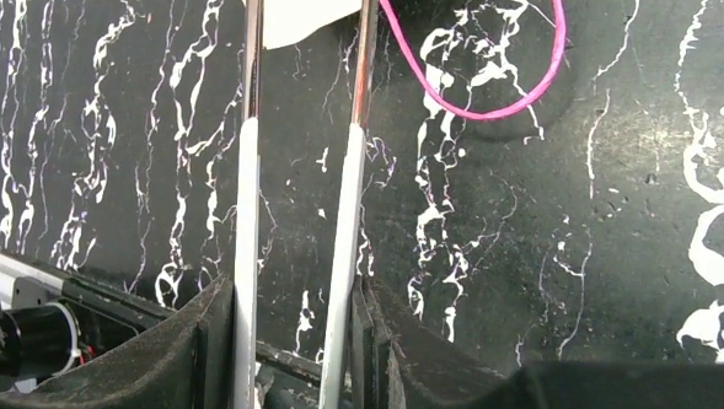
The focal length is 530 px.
Question: Is the surface at 55,364 less than 88cm away from where the picture was taken? (yes/no)
Answer: Yes.

Question: Does the camera see the surface at 601,92 at a greater distance than the surface at 314,252? (yes/no)
Answer: No.

Question: The surface at 545,19 vs the surface at 197,340: is the first one nearer the camera? (yes/no)
Answer: No.

Question: How far is the surface at 480,116 from me, looking through this camera, in cm? No need to be exact.
Answer: 30cm.

Question: Tell me the distance from the camera to the surface at 607,203. Measure in cm. No need to be exact.
Answer: 27cm.

Question: Please determine how far apart the surface at 480,116 and the surface at 607,203 are. Measure in cm. No need to be exact.
Answer: 8cm.

